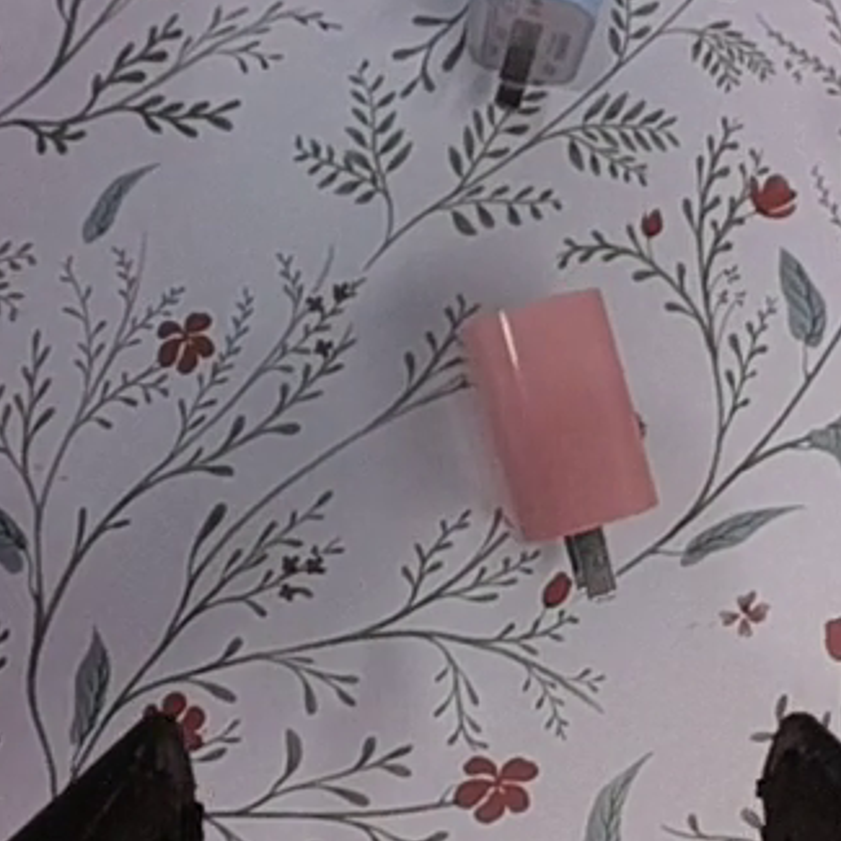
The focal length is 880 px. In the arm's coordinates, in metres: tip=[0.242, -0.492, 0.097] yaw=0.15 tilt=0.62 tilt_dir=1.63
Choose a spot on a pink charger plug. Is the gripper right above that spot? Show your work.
Pink charger plug: pixel (544, 360)
Spot straight below the gripper: (451, 635)
Offset right in the image ≈ 0.014 m
Offset up in the image ≈ 0.055 m
Image right, in the arm's axes = (cos(yaw), sin(yaw)) = (cos(0.15), sin(0.15)) = (0.989, 0.149)
Image up, in the arm's axes = (-sin(yaw), cos(yaw)) = (-0.149, 0.989)
Move = offset right × image right + offset up × image up = 0.014 × (0.989, 0.149) + 0.055 × (-0.149, 0.989) = (0.006, 0.056) m
New position = tip + move = (0.242, -0.492) + (0.006, 0.056) = (0.248, -0.436) m
Length of the move = √(0.006² + 0.056²) = 0.056 m
Lined up (within 0.02 m)? 0.056 ≥ 0.02, so no
